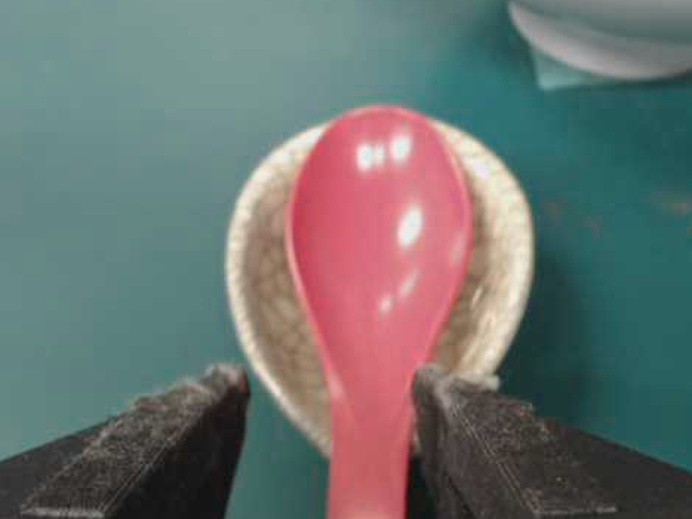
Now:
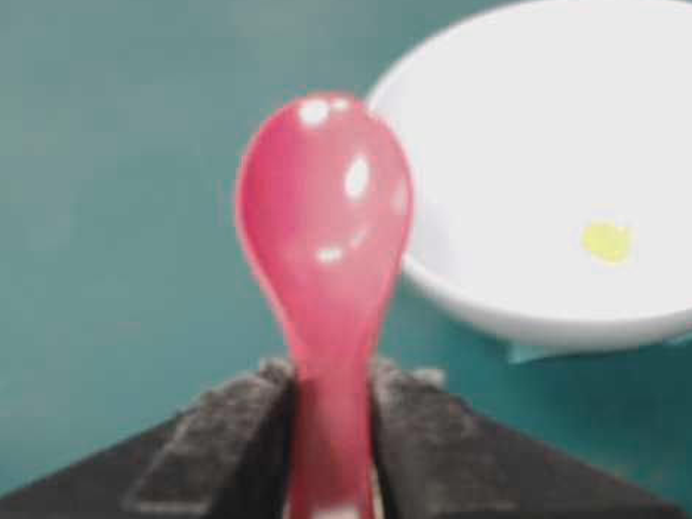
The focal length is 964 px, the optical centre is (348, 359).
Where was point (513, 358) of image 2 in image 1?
[541, 84]
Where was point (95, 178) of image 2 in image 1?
out of view
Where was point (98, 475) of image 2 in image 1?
on the gripper
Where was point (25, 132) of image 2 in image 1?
out of view
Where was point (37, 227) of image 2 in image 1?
out of view
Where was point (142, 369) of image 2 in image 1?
[65, 65]
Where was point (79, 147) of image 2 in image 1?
out of view
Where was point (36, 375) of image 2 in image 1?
out of view
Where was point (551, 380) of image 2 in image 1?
[592, 109]
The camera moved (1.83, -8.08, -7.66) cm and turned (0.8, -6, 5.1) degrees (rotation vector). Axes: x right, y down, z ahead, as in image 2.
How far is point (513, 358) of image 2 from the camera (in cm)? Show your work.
Match in image 1: (541, 84)
Lens distortion: small
Corrected for the turn = (541, 84) rotated by (-0.8, 6, -5.1) degrees = (622, 71)
Disparity in y = 71 - 358 = -287 px
Pixels from centre = 71 - 359 = -288 px
Depth = (focal length * move down - pixels from centre * move ahead) / disparity = (964 * (-8.08) - (-288) * (-7.66)) / (-287) = (-7789.12 - 2206.08) / (-287) = -9995.2 / (-287) = 34.8 cm
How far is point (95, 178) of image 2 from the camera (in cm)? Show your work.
Match in image 1: out of view, so can't triangulate
Depth ~ 43.4 cm
